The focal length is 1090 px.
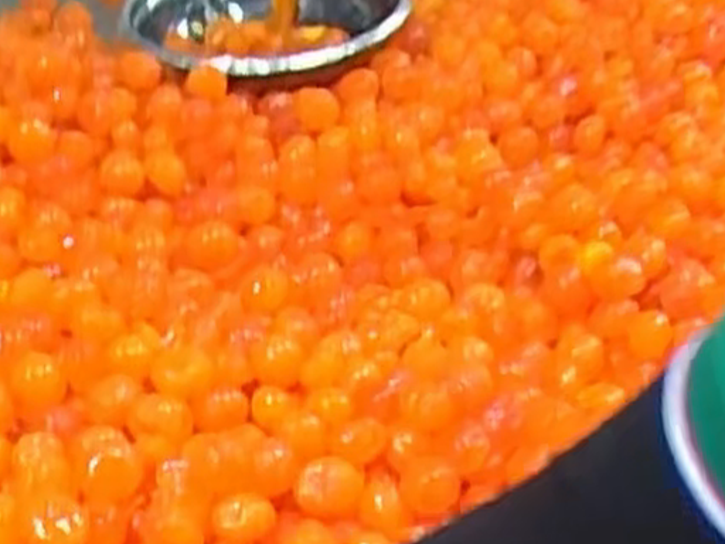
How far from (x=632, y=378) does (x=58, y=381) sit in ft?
1.061

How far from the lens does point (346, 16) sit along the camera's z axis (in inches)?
38.67

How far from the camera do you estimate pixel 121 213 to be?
2.399ft

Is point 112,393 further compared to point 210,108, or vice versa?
point 210,108

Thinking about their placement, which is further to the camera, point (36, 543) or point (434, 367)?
point (434, 367)

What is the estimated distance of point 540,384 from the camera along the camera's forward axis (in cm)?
61.9

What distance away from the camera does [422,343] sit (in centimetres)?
65.4

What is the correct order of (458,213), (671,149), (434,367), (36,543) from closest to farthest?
(36,543), (434,367), (458,213), (671,149)

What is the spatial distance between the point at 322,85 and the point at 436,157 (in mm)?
117

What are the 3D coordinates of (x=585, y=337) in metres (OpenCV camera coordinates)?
(0.133, 0.040, 0.655)

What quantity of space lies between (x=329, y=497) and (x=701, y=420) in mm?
300

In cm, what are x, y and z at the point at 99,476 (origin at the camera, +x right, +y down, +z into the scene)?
(-12.7, 9.9, 51.7)

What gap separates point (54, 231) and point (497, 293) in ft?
0.928

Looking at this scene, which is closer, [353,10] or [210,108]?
[210,108]

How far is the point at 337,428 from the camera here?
0.554 meters

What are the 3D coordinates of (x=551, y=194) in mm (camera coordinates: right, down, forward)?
(126, -50, 739)

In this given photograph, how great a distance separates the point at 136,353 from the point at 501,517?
1.129 feet

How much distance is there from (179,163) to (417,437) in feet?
1.009

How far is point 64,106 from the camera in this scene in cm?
77.3

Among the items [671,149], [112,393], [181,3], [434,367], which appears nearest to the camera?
[112,393]

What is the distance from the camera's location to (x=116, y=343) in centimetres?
59.9

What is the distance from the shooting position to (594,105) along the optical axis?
867 mm

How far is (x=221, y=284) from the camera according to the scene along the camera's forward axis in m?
0.681
